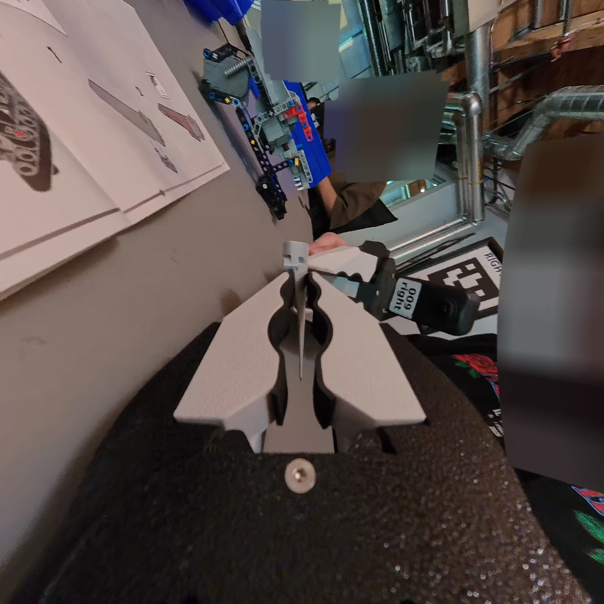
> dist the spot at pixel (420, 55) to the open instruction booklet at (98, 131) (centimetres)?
about 596.1 centimetres
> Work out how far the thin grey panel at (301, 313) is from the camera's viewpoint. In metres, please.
about 0.146 metres
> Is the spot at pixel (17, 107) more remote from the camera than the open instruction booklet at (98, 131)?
no
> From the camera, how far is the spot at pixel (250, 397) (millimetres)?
about 69 millimetres
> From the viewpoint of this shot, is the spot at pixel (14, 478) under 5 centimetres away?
no
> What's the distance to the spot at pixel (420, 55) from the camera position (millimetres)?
about 4116 millimetres
